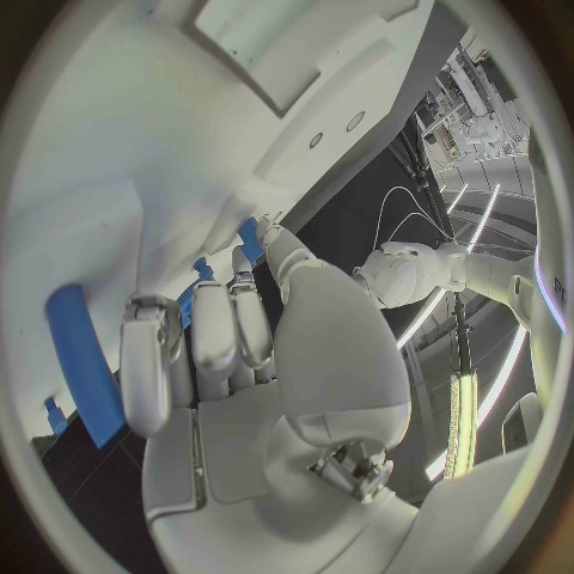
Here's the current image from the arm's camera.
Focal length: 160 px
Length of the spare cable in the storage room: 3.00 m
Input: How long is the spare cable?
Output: The spare cable is 3.00 m long.
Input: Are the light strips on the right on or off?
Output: The light strips are on.
Input: How far away from the viewer does the surface at (372, 215) sit?
Output: about 0.564 m
Input: Depth to the surface at (175, 217), please.
Output: about 0.072 m
Input: Now determine: the surface at (157, 245) or the point located at (181, 144), which is farther from the camera?
Output: the surface at (157, 245)
Input: please estimate depth for the surface at (229, 135)
Output: about 0.058 m
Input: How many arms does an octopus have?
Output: An octopus has eight arms.
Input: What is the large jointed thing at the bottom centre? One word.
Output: Hand
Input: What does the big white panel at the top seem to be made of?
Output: It seems to be made of smooth, hard plastic or painted metal.
